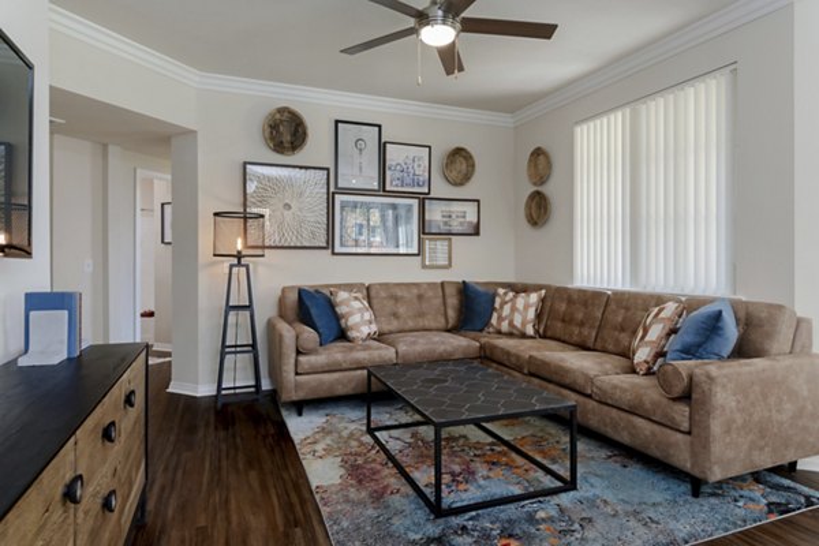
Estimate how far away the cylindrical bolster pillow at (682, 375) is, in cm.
227.7
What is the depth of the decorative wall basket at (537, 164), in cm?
471.9
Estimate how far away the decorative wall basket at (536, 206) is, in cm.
475.8
